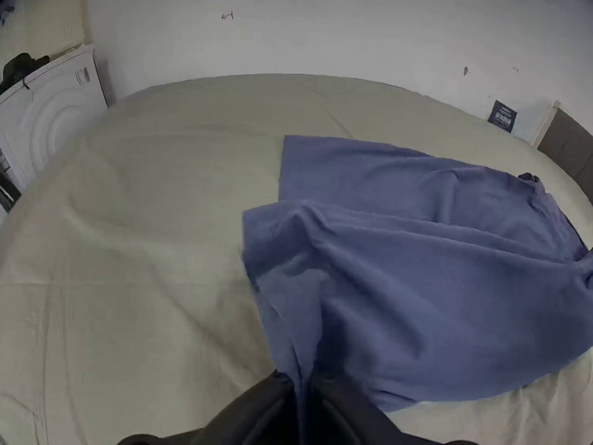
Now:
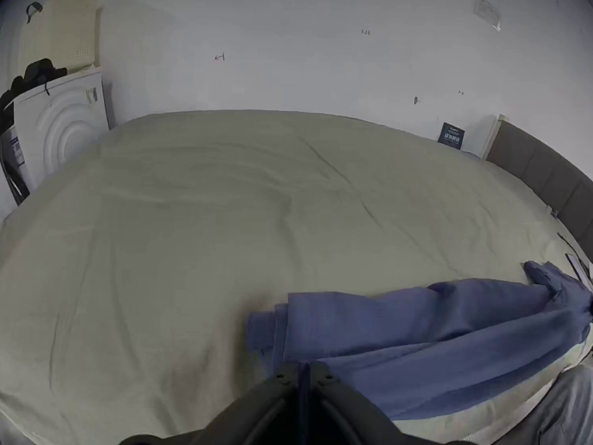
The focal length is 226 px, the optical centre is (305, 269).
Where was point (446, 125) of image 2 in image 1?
[497, 104]
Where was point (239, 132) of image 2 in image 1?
[244, 107]
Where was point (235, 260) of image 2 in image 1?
[209, 400]
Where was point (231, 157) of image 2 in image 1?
[223, 151]
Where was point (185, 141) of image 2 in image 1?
[172, 126]
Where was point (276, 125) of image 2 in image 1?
[296, 95]
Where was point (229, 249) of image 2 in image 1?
[200, 373]
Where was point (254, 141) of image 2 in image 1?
[262, 122]
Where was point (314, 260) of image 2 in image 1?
hidden
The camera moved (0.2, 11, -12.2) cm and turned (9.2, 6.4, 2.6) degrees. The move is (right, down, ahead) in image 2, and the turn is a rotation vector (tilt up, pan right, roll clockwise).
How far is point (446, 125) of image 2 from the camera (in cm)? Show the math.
Match in image 1: (497, 104)
Lens distortion: too large to triangulate
Estimated depth: about 95.1 cm
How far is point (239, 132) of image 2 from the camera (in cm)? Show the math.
Match in image 1: (244, 107)
Lens distortion: too large to triangulate
Estimated depth: about 50.3 cm
